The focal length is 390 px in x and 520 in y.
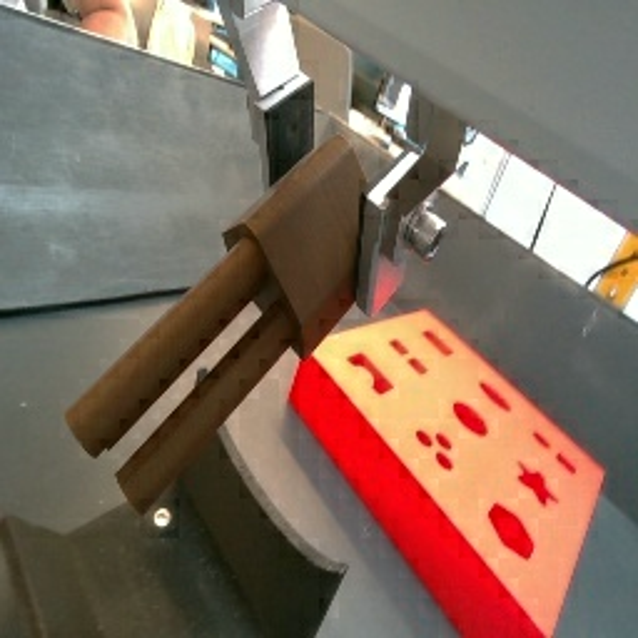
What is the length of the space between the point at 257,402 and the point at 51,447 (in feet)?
0.518

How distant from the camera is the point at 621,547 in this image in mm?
405

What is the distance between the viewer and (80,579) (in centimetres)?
20.0

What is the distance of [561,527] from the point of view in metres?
0.303

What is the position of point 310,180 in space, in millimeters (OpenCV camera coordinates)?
(0, -31, 116)

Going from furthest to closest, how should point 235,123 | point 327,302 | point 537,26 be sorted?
point 235,123
point 327,302
point 537,26

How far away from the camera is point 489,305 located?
53.6 cm

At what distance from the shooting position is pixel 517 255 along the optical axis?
0.519 m

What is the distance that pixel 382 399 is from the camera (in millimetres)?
332

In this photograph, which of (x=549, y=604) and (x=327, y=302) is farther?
(x=549, y=604)

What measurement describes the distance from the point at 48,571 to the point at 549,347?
1.757 ft

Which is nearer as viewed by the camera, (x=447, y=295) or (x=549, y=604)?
(x=549, y=604)

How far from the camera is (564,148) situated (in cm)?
6.3

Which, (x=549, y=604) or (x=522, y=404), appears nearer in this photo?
(x=549, y=604)

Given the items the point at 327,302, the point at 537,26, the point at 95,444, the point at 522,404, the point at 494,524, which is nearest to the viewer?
the point at 537,26

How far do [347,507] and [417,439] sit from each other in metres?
0.069

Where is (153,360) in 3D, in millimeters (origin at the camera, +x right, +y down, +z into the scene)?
(-41, 8, 101)

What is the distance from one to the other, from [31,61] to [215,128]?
0.631 ft

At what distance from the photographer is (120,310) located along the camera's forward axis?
36.6 cm

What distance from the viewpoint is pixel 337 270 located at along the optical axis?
0.399 ft

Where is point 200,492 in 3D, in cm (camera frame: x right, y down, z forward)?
(-7.0, 8.2, 24.5)

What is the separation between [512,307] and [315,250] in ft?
1.590

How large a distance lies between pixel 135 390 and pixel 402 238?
3.24 inches
